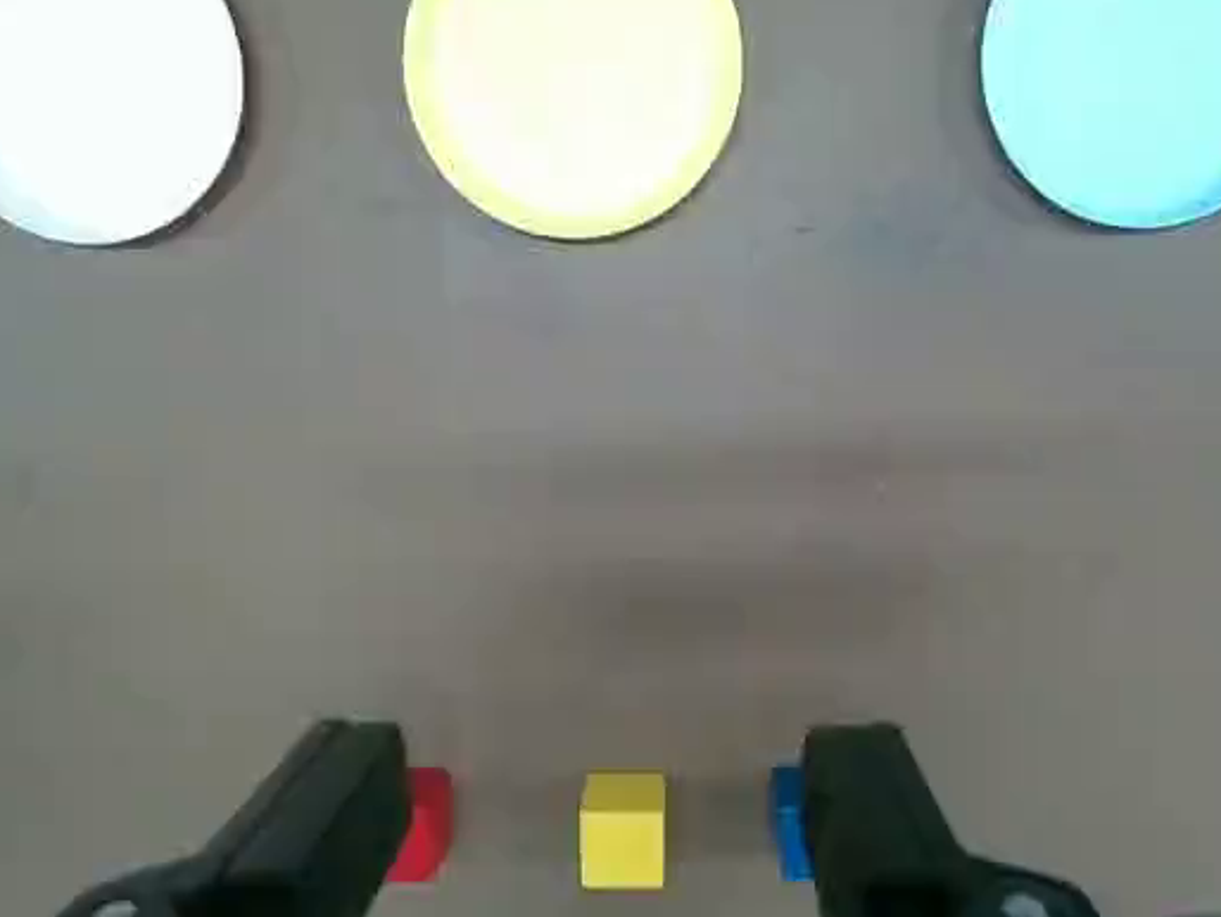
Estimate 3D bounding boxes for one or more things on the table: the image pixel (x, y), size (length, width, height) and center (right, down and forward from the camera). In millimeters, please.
- yellow cube: [621, 813]; [52, 46, 49]; [8, 224, 563] mm

